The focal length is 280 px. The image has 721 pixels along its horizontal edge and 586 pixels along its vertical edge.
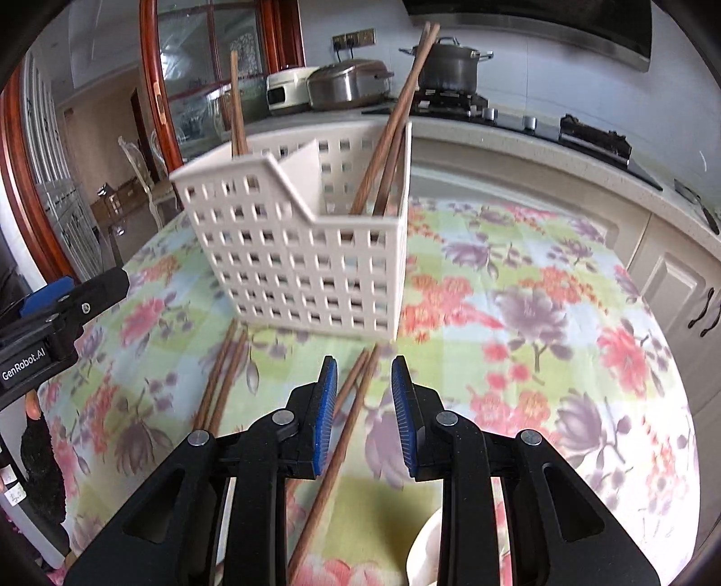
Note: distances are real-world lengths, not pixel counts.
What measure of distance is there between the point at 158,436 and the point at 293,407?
17.3cm

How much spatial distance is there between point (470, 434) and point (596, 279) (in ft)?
1.04

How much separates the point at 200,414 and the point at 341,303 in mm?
140

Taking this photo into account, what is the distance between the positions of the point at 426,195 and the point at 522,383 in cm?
57.4

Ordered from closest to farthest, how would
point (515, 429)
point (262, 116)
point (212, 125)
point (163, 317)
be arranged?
1. point (515, 429)
2. point (163, 317)
3. point (212, 125)
4. point (262, 116)

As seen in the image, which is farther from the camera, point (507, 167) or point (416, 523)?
point (507, 167)

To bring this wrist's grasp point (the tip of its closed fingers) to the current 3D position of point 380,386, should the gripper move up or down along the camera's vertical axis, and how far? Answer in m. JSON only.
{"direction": "down", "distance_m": 0.025}

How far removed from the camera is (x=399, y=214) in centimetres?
14.1

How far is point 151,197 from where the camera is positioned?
1.78m

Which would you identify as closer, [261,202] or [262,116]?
[261,202]

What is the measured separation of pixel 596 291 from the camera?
0.23m

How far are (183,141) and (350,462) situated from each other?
1527 millimetres

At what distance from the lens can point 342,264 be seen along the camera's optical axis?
16.5 cm

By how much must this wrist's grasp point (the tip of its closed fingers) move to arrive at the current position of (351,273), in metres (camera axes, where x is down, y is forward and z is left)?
(-0.051, 0.039, 0.008)

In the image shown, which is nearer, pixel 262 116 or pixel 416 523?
pixel 416 523

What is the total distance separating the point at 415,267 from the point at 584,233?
30.3 cm

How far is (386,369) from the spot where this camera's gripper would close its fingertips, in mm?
72

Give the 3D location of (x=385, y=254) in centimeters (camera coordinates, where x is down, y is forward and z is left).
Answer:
(-2.4, 15.4, -1.3)

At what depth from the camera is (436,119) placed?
0.53m

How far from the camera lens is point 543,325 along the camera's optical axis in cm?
21.1

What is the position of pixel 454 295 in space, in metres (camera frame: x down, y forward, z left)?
(-0.002, 0.247, -0.085)

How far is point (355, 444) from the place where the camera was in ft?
0.52

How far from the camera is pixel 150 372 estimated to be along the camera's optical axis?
201 millimetres

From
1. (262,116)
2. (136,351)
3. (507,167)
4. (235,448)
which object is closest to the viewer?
(235,448)

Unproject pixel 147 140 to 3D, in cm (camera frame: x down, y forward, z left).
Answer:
(-256.9, 295.8, 352.3)

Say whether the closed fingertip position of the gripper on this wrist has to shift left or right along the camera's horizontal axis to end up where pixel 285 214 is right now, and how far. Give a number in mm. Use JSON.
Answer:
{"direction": "left", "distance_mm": 44}

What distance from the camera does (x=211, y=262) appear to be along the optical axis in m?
0.19
